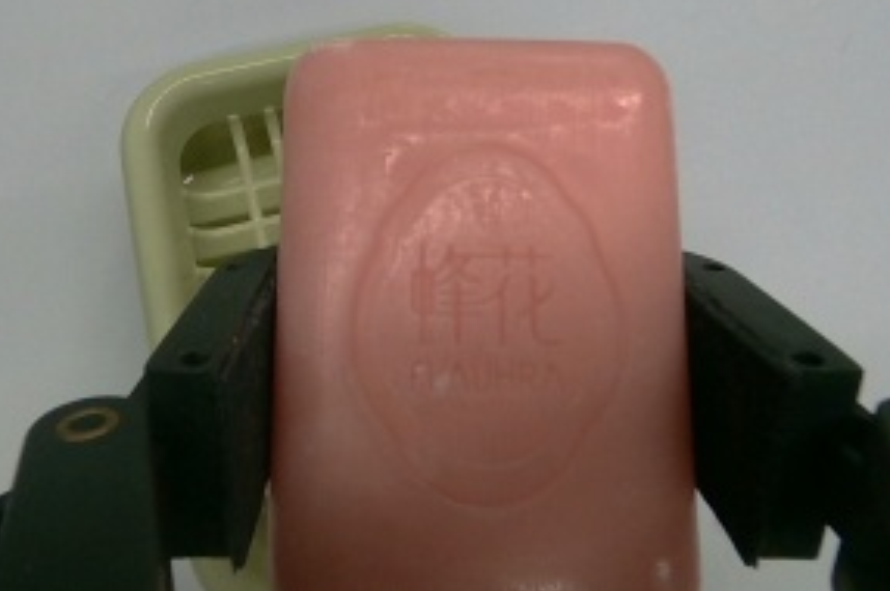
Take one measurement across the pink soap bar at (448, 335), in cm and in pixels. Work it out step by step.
True size: about 4.9 cm
Edge pixels: (278, 335), (683, 335)
Size in pixels = 683 - 278 = 405 px
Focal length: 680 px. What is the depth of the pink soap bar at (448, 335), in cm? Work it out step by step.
Distance from the camera = focal length * true size / size in pixels = 680 * 4.9 / 405 = 8.2 cm
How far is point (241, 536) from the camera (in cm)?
7.6
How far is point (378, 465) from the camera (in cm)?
7.8
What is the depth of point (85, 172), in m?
0.179
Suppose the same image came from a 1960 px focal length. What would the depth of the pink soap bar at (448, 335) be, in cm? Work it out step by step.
Distance from the camera = focal length * true size / size in pixels = 1960 * 4.9 / 405 = 23.7 cm
